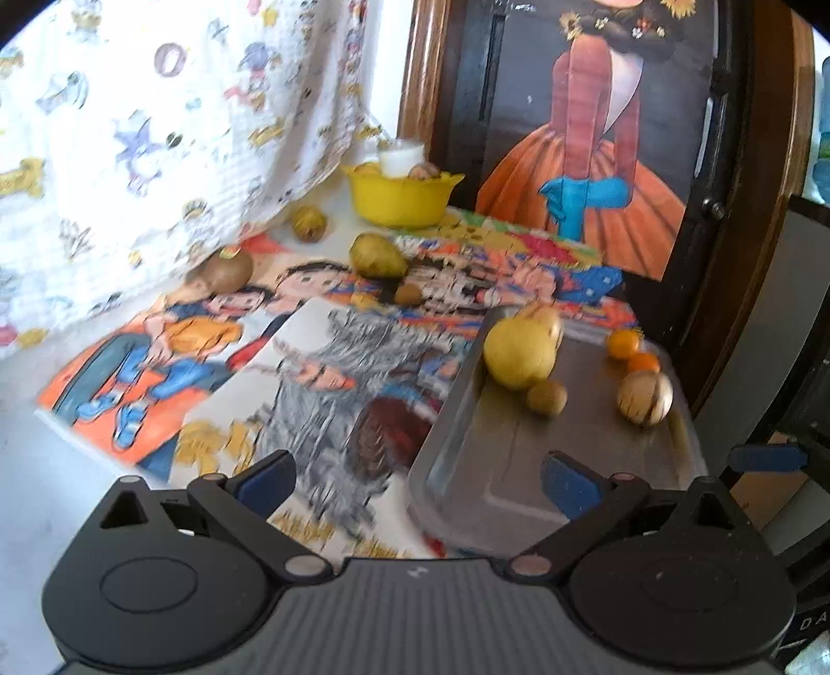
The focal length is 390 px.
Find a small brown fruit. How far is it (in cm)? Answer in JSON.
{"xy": [547, 397], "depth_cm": 27.3}
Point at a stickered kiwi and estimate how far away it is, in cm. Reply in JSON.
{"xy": [225, 270], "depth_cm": 35.8}
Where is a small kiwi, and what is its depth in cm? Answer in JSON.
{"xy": [409, 294], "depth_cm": 39.6}
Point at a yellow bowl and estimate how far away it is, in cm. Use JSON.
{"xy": [402, 200], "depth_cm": 59.4}
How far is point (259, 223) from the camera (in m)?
0.438
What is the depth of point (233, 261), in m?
0.363
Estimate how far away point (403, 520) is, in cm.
18.0
